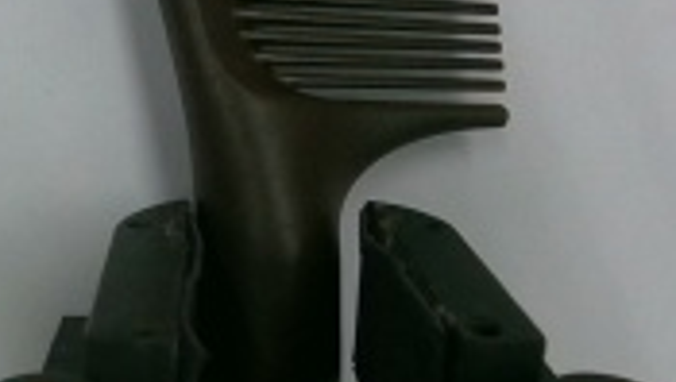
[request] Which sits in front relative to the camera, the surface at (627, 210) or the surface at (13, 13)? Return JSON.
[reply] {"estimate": "surface at (13, 13)"}
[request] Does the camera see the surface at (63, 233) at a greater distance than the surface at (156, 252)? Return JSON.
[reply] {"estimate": true}
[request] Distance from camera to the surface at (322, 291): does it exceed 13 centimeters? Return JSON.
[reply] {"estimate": false}
